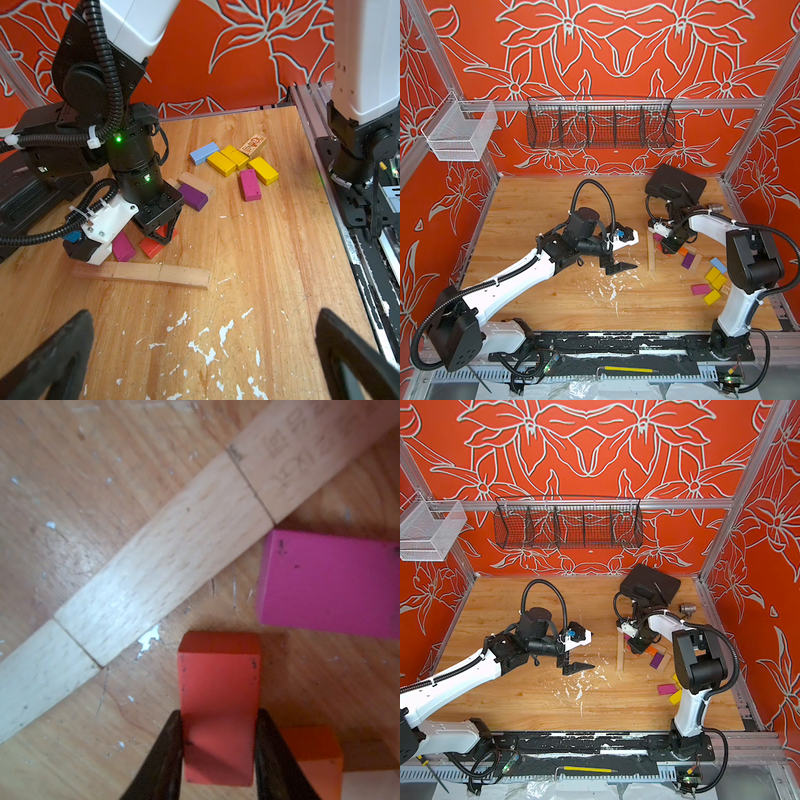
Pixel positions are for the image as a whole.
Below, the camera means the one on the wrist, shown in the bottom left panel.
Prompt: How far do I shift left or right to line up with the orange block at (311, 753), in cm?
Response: right 3.7

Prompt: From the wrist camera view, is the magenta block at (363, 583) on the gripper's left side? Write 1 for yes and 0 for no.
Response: 0

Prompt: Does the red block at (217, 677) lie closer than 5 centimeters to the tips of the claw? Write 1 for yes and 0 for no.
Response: 1

